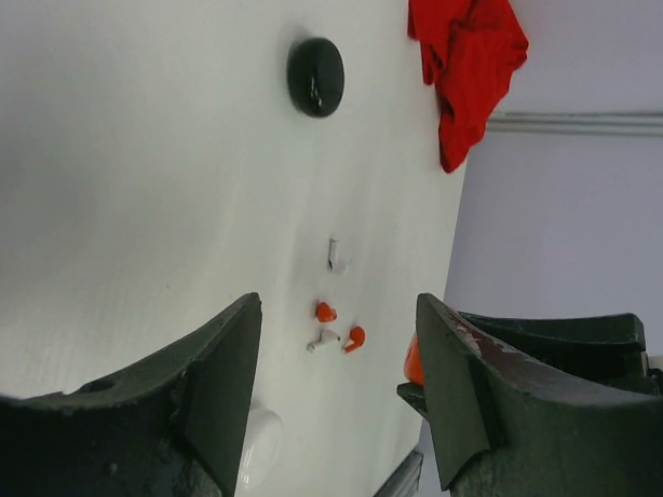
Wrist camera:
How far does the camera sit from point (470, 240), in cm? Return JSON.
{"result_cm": 89.3}
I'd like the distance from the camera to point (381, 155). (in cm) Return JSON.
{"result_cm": 41.9}
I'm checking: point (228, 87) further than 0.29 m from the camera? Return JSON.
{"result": false}
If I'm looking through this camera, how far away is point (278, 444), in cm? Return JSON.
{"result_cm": 27.9}
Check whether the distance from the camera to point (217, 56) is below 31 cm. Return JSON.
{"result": true}
